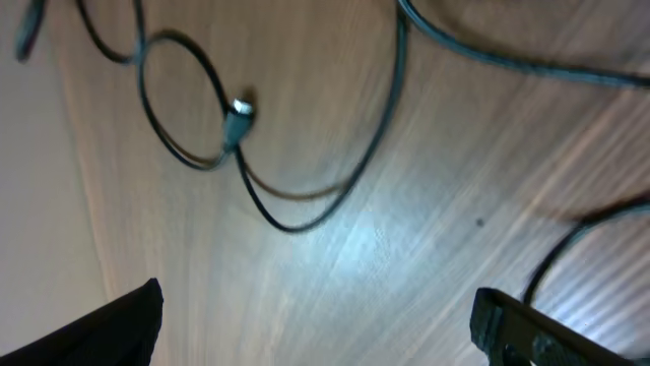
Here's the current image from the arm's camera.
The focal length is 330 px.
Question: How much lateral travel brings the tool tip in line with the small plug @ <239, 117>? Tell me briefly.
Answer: Estimate: 6.8 cm to the left.

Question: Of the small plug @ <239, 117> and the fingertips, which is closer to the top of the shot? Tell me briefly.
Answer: The small plug @ <239, 117> is closer to the top edge than the fingertips.

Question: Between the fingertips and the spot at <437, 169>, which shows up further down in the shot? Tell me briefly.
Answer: In the shot, the fingertips appear further down.

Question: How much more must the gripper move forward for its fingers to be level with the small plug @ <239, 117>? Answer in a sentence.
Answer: The small plug @ <239, 117> is 19.3 cm ahead.

